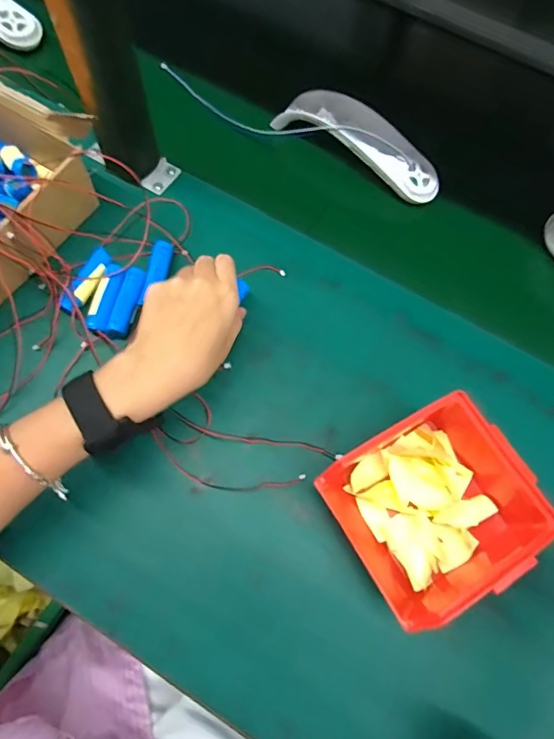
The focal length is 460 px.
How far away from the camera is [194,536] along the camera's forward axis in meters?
0.373

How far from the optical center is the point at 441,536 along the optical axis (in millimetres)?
372

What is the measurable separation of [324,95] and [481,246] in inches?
9.71

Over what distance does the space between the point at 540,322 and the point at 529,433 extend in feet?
0.523

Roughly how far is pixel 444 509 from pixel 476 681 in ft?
0.585

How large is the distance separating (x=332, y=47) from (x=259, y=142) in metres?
0.809

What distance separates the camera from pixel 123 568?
357 mm

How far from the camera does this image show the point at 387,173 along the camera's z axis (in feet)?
1.606

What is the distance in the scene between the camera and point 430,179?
0.496m

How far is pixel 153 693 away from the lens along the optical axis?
0.408 meters

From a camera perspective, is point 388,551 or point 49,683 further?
point 49,683

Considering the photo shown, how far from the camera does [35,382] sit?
0.412 meters

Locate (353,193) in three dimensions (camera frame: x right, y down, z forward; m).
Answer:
(0.093, -0.215, 0.565)

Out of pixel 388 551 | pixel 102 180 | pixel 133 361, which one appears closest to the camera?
pixel 133 361

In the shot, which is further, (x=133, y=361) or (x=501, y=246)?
(x=501, y=246)

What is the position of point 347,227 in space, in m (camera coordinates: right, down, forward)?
(0.089, -0.179, 0.582)

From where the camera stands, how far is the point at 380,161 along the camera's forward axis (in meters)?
0.489

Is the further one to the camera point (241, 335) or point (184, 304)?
point (241, 335)

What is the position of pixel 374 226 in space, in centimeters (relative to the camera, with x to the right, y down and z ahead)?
(12.0, -17.6, 57.0)

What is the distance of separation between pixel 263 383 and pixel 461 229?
0.310 metres

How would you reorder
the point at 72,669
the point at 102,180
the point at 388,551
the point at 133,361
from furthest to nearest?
the point at 102,180 → the point at 72,669 → the point at 388,551 → the point at 133,361

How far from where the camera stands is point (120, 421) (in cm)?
31.2

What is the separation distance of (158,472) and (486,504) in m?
0.271
